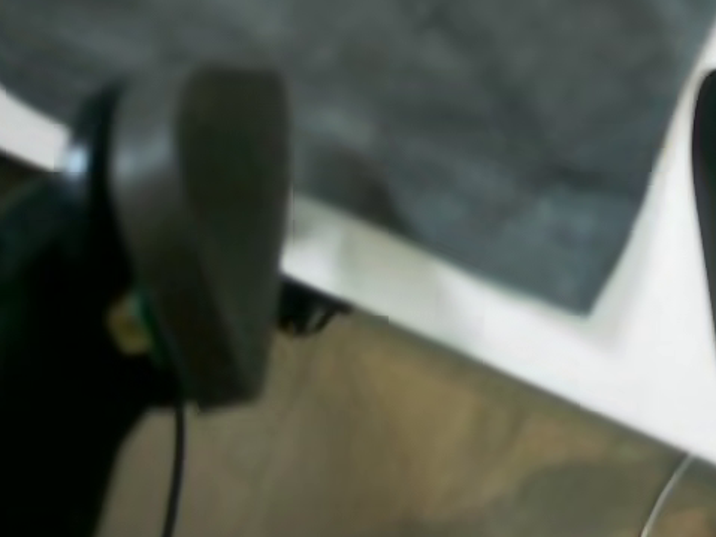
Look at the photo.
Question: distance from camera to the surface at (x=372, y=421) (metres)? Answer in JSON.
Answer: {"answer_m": 1.065}

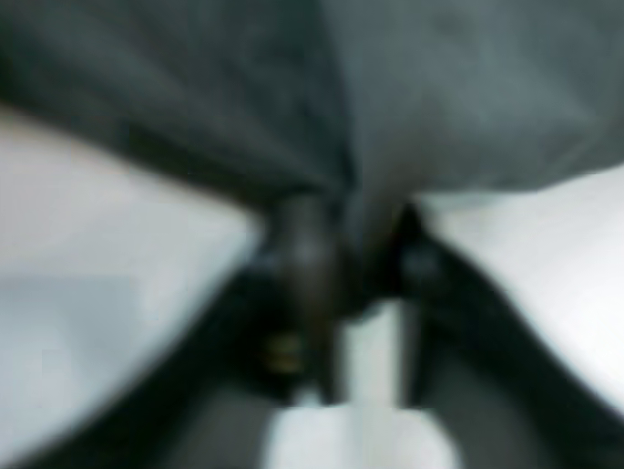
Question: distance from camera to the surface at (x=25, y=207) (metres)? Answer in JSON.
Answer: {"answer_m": 0.127}

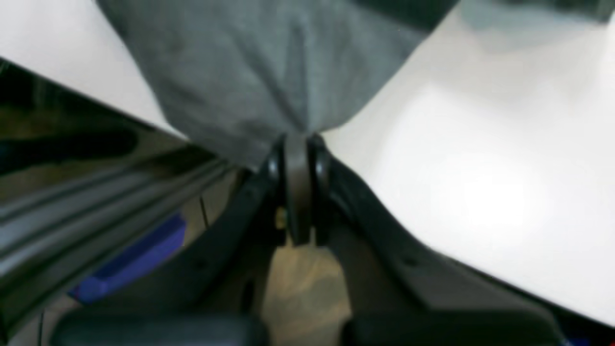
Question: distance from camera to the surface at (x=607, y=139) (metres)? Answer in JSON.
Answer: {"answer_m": 0.130}

